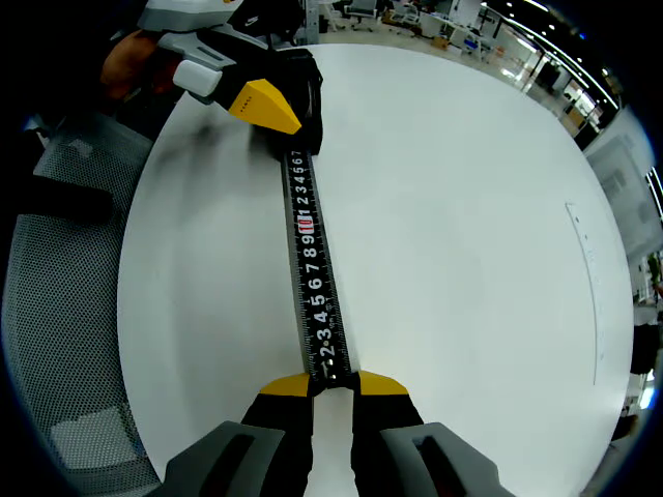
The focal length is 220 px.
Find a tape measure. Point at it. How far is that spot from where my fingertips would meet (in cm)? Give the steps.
Where the fingertips would meet: pixel (340, 364), depth ≈ 12.5 cm
Tape measure: pixel (316, 299), depth ≈ 12.2 cm
Ahead = object depth − fingertip depth = 12.2 − 12.5 = -0.3 cm
Right of the fingertips ≈ -1.4 cm
Down from the fingertips ≈ -4.2 cm
Total distance = √(ahead² + right² + down²) = √((-0.3)² + (-1.4)² + (-4.2)²) = 4.4 cm
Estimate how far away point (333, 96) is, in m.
0.204
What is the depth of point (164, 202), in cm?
16.1
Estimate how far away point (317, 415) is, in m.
0.118
